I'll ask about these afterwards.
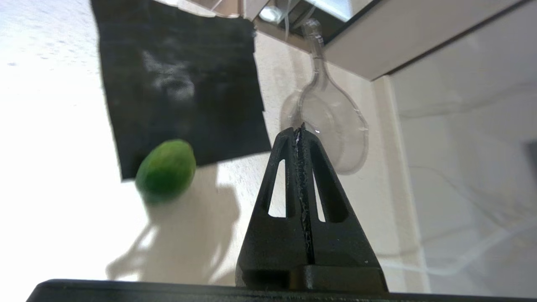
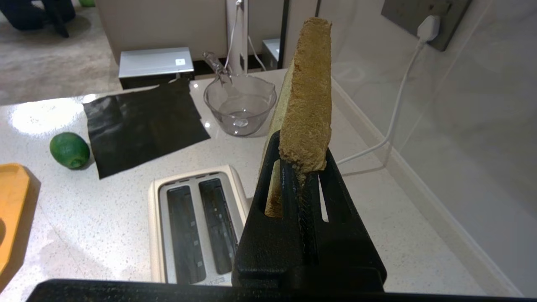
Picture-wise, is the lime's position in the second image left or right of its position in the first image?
Left.
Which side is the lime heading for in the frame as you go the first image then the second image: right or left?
Left.
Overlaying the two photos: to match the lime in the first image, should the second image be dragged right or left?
Right.
